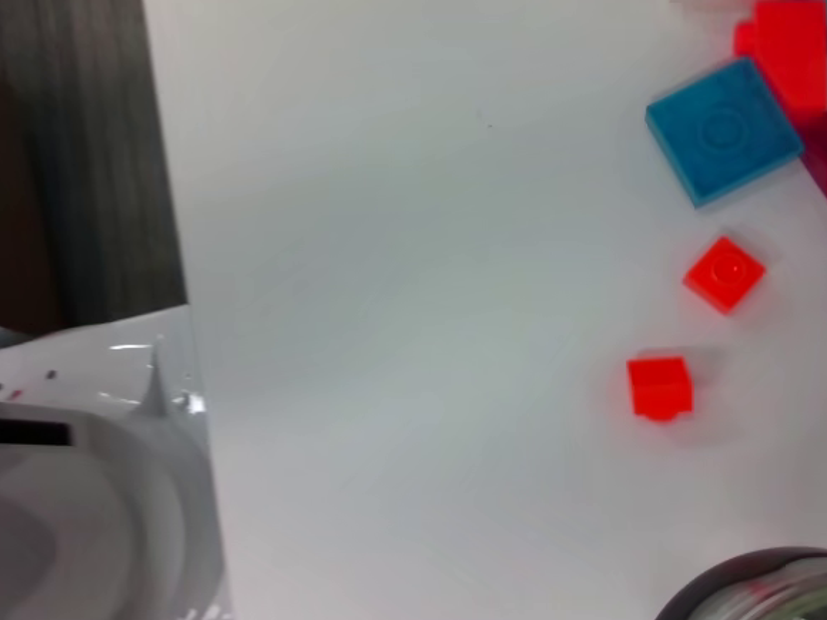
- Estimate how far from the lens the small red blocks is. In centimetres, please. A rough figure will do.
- approximately 23 cm
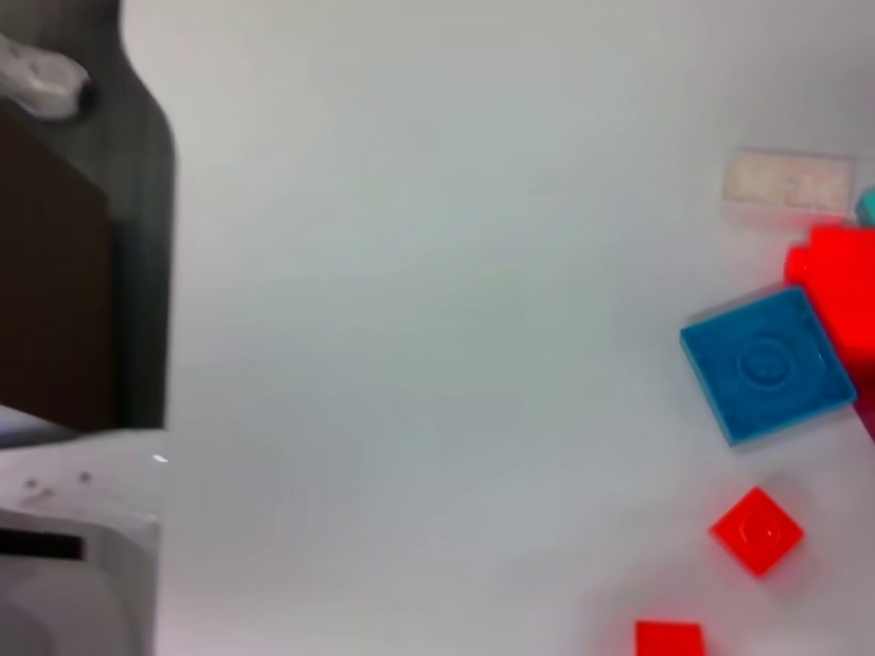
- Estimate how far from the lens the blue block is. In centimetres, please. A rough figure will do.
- approximately 21 cm
